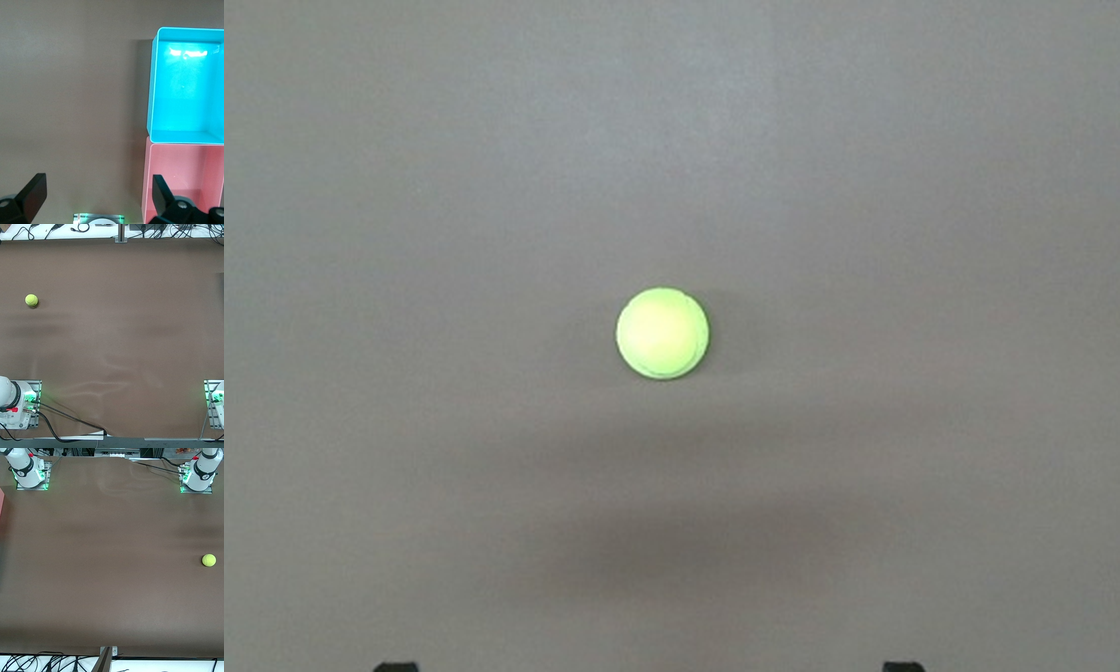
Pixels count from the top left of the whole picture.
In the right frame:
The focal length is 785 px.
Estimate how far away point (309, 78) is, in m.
0.560
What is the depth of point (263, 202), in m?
0.576
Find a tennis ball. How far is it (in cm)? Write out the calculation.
Position in the image: (660, 333)
Endpoints: (616, 333), (709, 333)
Apparent size = 709 − 616 = 93 px
Physical size ≈ 6.6 cm
Distance from the camera = focal length × physical size ÷ apparent size = 785 × 6.6 ÷ 93 = 55.7 cm
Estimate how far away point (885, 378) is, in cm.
60.2
